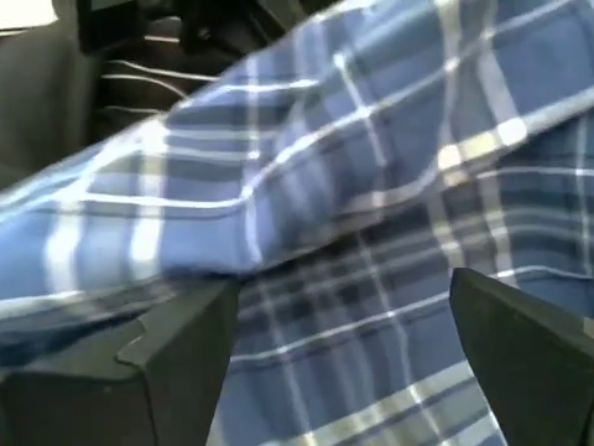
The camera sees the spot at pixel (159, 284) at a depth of 9.9 centimetres.
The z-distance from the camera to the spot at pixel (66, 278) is 9.5 centimetres.
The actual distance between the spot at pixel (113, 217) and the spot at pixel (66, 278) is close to 1.8 centimetres.
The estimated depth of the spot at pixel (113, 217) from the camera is 10.2 centimetres.
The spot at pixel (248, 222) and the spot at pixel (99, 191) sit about 3.9 centimetres from each other.
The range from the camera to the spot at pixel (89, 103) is 21.1 centimetres.
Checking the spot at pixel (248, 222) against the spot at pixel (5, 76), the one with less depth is the spot at pixel (248, 222).
